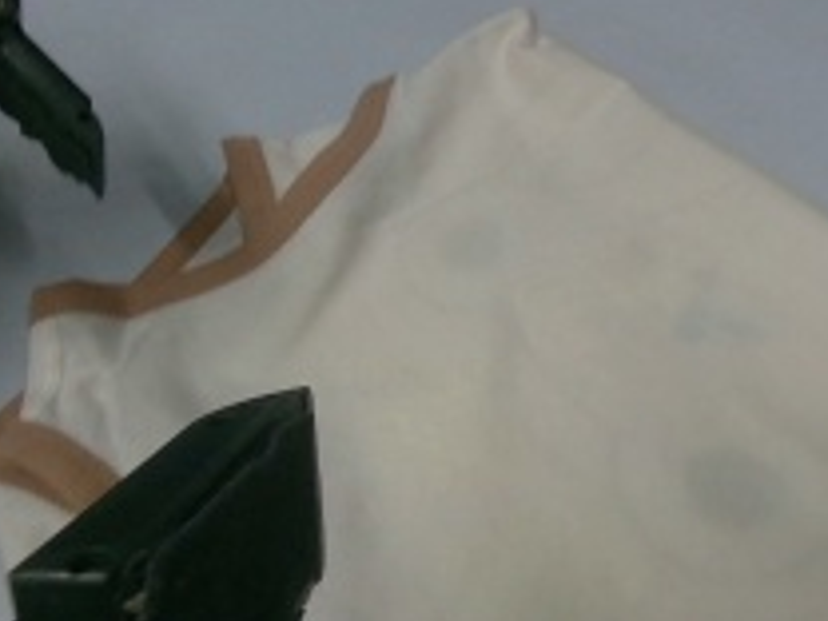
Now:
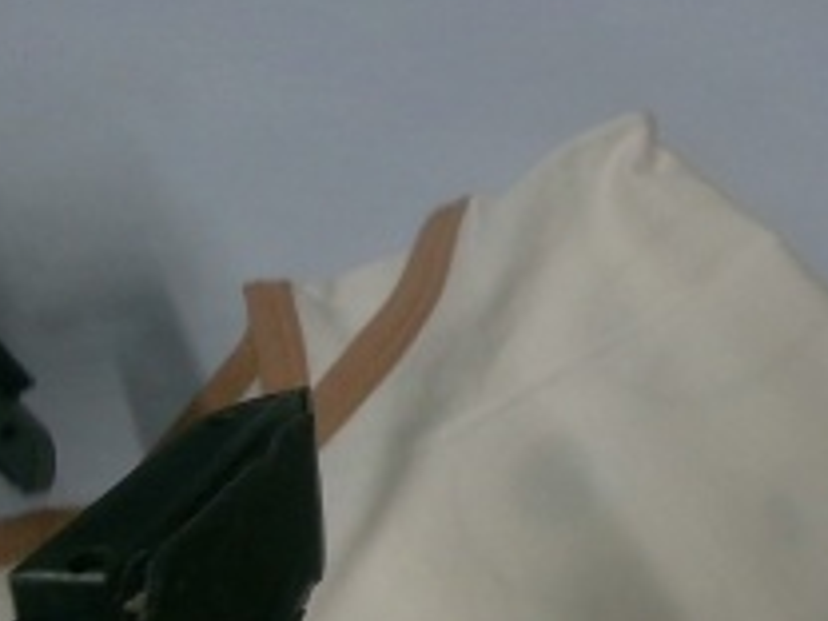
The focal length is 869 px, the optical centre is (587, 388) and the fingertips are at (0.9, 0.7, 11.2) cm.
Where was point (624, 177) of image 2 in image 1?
[514, 52]
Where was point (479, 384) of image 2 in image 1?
[412, 186]
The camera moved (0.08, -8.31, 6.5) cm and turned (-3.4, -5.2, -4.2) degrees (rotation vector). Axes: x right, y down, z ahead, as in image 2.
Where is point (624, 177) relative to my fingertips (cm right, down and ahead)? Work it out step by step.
Match in image 1: (514, 52)
Lens distortion: small
Without the rotation = (514, 52) rotated by (3.4, 5.2, 4.2) degrees = (619, -10)
Parallax in y = -10 - 177 = -187 px
Pixels from centre = -10 - 388 = -398 px
Depth = (focal length × move down - pixels from centre × move ahead) / parallax = (869 × (-8.31) - (-398) × 6.5) / (-187) = (-7221.39 - (-2587)) / (-187) = -4634.39 / (-187) = 24.8 cm
Right of the camera = (x - centre x) × depth / focal length = (624 - 587) × 24.8 / 869 = 1.1 cm
Down from the camera = (y - centre y) × depth / focal length = (177 - 388) × 24.8 / 869 = -6.0 cm
Offset = (right, down, depth) - fingertips = (1.1, -6.0, 24.8) - (0.9, 0.7, 11.2) = (0.2, -6.7, 13.6) cm
Would closing now pinch that exact spot? no
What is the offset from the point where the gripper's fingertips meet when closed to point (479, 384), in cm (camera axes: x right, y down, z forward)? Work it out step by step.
Match in image 1: (412, 186)
Lens distortion: small
Without the rotation = (412, 186) rotated by (3.4, 5.2, 4.2) degrees = (508, 124)
Parallax in y = 124 - 384 = -260 px
Pixels from centre = 124 - 388 = -264 px
Depth = (focal length × move down - pixels from centre × move ahead) / parallax = (869 × (-8.31) - (-264) × 6.5) / (-260) = (-7221.39 - (-1716)) / (-260) = -5505.39 / (-260) = 21.2 cm
Right of the camera = (x - centre x) × depth / focal length = (479 - 587) × 21.2 / 869 = -2.6 cm
Down from the camera = (y - centre y) × depth / focal length = (384 - 388) × 21.2 / 869 = -0.1 cm
Offset = (right, down, depth) - fingertips = (-2.6, -0.1, 21.2) - (0.9, 0.7, 11.2) = (-3.5, -0.8, 10.0) cm
Would closing now pinch that exact spot? no
